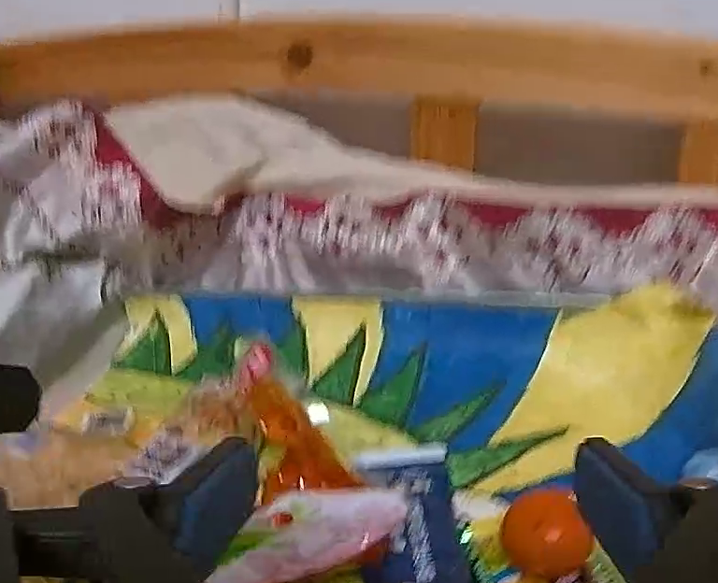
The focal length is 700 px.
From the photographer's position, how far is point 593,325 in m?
0.354

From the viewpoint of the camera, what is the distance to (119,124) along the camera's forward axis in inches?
18.73

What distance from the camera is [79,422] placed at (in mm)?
360

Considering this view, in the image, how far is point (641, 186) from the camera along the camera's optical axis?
17.58 inches

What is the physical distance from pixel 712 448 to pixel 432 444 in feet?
0.426

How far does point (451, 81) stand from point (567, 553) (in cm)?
33.5

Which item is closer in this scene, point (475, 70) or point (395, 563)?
point (395, 563)

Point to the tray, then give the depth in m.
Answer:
(595, 368), 0.342 m

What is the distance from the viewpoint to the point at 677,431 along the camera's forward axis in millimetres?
287

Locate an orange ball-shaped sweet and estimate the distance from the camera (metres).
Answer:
(544, 530), 0.224 metres

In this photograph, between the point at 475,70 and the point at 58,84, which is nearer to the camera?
the point at 475,70

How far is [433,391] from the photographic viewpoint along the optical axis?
0.359 meters

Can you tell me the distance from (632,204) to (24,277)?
1.239 ft

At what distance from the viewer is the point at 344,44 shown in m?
0.473

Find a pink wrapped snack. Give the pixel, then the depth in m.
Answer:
(313, 535), 0.221 m

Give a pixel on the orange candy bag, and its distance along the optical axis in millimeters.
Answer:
(295,441), 263 millimeters

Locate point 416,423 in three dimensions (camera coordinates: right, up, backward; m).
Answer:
(0.028, -0.065, -0.341)

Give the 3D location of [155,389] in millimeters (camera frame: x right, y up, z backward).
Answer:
(-117, -56, -389)

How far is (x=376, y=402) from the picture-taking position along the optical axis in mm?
361

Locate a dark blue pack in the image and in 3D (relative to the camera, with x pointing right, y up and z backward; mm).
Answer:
(423, 550), at (23, -96, -246)

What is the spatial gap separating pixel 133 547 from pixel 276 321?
0.336 m

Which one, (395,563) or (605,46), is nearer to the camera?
(395,563)
